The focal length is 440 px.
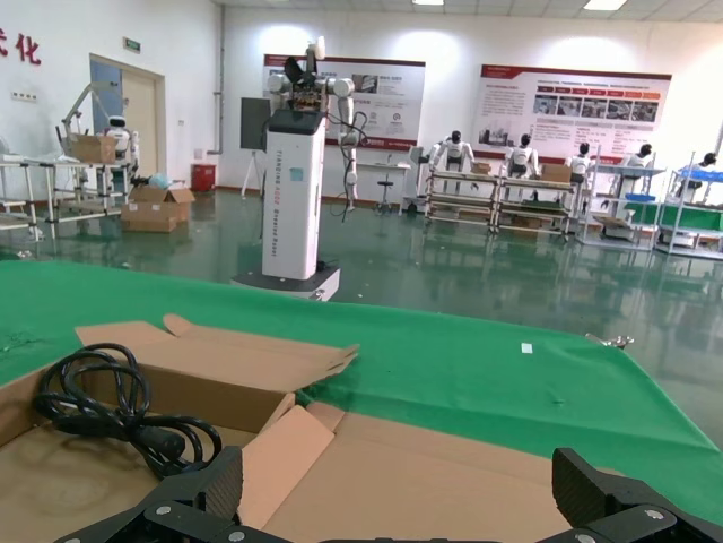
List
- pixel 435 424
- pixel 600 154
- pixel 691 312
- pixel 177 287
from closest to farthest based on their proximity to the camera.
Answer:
pixel 435 424
pixel 177 287
pixel 691 312
pixel 600 154

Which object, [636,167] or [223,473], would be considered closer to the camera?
[223,473]

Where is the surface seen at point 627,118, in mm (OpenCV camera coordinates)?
(3560, -2104, 5917)

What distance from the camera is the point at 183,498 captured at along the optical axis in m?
0.117

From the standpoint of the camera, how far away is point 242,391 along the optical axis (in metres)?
0.442

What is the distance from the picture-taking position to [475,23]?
19.792 ft

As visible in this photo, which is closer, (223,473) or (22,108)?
(223,473)

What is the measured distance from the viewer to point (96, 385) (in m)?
0.468

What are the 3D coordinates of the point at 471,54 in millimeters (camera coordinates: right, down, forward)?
(1501, -3055, 6132)

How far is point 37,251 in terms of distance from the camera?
12.040ft

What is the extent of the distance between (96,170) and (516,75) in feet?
17.990

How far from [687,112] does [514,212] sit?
2580mm

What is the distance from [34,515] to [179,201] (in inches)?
200.60

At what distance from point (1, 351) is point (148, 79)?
20.891ft

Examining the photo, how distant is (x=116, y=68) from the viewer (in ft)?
17.532

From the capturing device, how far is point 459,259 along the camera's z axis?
449.1 centimetres

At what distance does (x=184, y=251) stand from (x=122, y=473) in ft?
13.121

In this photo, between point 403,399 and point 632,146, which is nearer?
point 403,399

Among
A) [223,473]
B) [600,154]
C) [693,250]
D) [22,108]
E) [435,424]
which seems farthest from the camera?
[600,154]

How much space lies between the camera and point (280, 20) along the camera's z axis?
6481 millimetres

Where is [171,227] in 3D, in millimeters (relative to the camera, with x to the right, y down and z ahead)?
(-2093, -501, 4790)

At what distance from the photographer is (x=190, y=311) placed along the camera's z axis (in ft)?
2.473

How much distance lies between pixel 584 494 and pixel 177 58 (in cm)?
726.5
